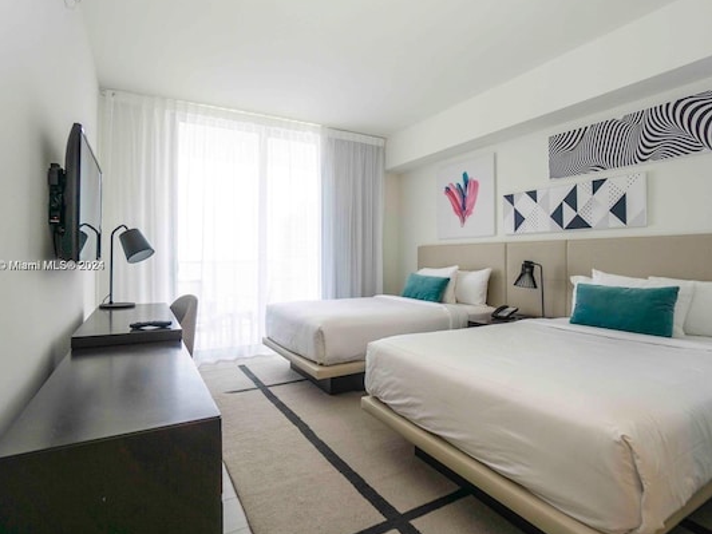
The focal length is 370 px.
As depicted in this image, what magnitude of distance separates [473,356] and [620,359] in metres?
0.68

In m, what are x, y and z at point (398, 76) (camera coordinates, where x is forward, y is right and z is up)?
(3.39, 0.39, 1.73)

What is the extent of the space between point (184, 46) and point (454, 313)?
3.19m

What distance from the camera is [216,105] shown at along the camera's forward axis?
4106mm

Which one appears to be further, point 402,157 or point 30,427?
point 402,157

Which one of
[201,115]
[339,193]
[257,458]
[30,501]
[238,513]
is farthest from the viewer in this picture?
[339,193]

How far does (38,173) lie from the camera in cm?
150

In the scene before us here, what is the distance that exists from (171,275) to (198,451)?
11.2ft

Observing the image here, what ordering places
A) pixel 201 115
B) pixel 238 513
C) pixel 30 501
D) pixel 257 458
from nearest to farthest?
pixel 30 501 → pixel 238 513 → pixel 257 458 → pixel 201 115

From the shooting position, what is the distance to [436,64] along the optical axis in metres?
3.17

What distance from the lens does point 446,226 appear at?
15.2 ft

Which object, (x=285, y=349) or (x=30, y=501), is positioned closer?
(x=30, y=501)

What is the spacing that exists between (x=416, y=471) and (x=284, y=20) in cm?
298

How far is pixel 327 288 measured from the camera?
15.7ft

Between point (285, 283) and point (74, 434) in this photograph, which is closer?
point (74, 434)

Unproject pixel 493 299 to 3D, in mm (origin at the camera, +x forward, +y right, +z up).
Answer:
(3983, 1478, -344)

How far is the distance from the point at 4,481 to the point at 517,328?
262 cm

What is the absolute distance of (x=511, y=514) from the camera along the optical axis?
5.13ft

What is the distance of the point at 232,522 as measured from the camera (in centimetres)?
161

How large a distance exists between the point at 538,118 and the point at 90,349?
11.8 ft

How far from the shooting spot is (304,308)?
3501mm

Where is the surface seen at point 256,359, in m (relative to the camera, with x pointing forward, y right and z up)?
(4.23, -1.12, -1.04)

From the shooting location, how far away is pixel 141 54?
9.97 feet
